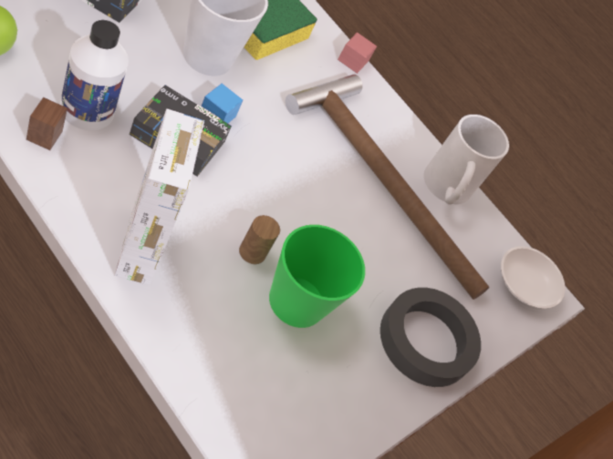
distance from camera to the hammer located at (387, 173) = 1.13m
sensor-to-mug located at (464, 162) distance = 1.11m
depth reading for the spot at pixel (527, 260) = 1.14m
